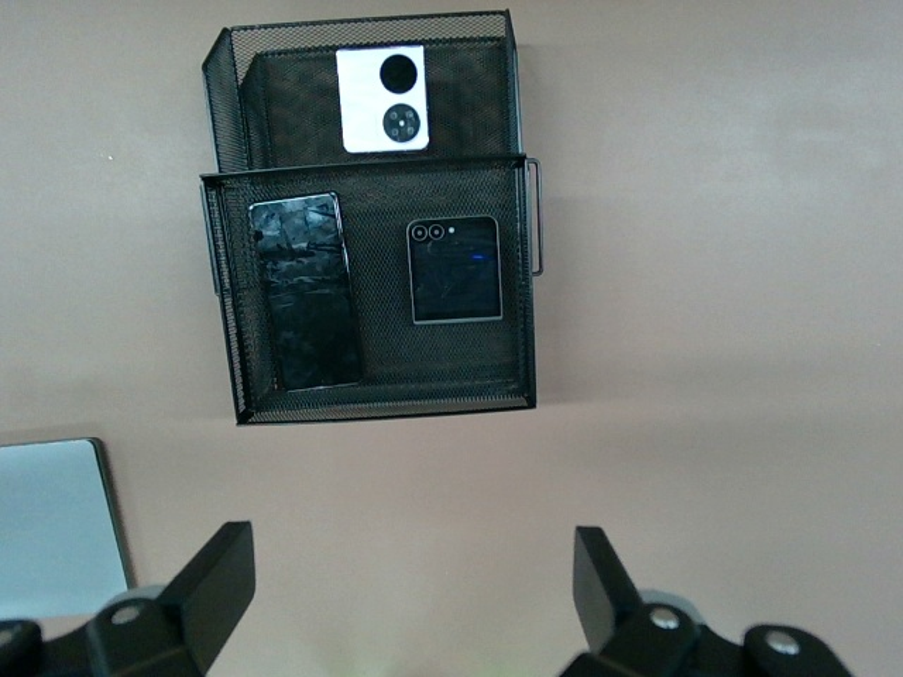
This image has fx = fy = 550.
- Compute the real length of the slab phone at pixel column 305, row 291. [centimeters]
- approximately 15.3 cm
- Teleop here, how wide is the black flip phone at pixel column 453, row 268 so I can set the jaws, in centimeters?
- approximately 7.0 cm
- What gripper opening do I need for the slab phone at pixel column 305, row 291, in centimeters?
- approximately 6.8 cm
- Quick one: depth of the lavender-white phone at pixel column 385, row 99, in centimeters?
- approximately 47.0 cm
